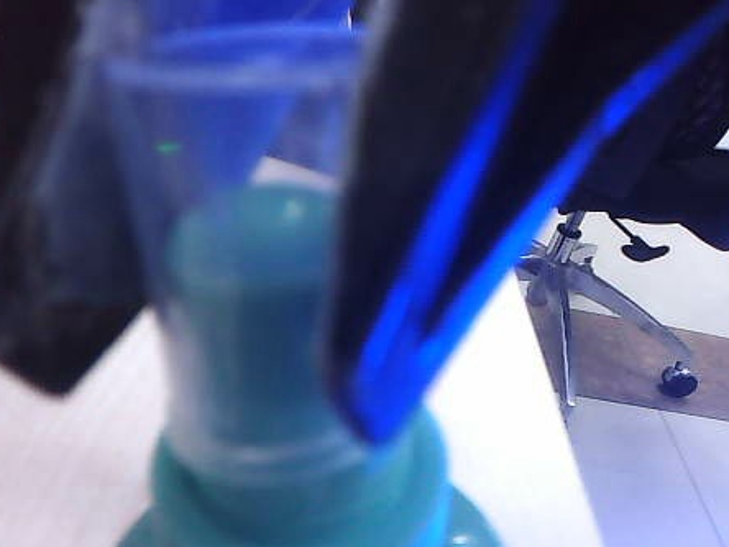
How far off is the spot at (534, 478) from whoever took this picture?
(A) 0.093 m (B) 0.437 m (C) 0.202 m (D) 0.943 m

(C)

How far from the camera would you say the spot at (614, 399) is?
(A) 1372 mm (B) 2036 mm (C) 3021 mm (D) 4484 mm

(A)

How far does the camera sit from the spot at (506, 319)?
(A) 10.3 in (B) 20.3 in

(A)

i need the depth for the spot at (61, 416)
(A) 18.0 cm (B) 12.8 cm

(A)

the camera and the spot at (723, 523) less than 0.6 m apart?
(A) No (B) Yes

(A)

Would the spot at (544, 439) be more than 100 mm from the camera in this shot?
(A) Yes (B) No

(A)

